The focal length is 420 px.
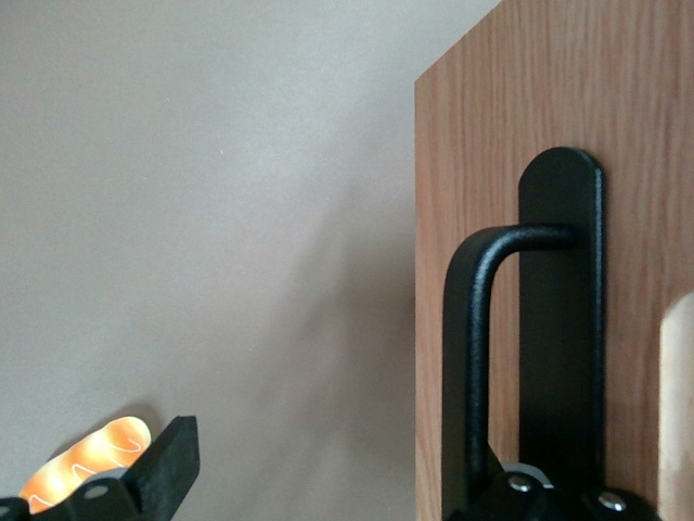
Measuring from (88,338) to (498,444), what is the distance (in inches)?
11.91

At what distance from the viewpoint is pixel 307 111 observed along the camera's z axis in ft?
1.151

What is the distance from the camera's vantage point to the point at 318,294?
35.9 centimetres

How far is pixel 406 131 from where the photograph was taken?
1.228ft

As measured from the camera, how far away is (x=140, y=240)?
1.053 ft

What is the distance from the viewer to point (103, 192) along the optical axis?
31.3 centimetres

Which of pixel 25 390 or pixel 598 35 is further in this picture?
pixel 25 390

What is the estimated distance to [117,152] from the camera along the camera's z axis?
0.315 m

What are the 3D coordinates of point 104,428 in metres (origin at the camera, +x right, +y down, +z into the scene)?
(-0.182, 0.120, 0.310)

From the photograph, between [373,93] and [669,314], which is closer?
[669,314]

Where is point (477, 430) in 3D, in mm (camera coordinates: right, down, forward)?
(31, 39, 101)

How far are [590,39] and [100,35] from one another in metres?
0.337

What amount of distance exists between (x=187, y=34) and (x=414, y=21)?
0.194 m

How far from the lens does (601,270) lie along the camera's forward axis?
4.11 inches

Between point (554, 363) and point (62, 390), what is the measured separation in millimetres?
340

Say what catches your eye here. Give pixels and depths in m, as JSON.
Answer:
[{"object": "handle", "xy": [477, 358], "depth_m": 0.100}]

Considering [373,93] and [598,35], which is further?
[373,93]

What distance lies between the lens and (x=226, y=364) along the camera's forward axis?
1.118 feet
